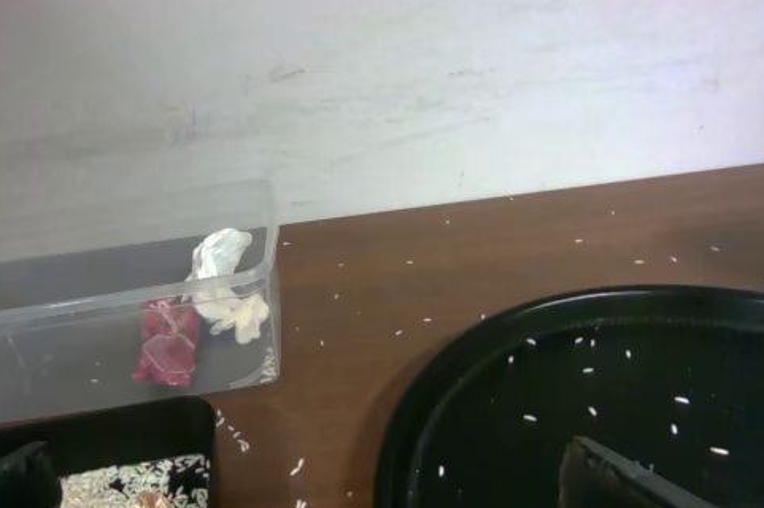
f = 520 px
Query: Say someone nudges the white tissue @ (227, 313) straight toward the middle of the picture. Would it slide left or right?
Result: right
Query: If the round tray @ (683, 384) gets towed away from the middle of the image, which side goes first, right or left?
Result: right
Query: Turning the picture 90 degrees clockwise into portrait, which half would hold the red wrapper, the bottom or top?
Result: top
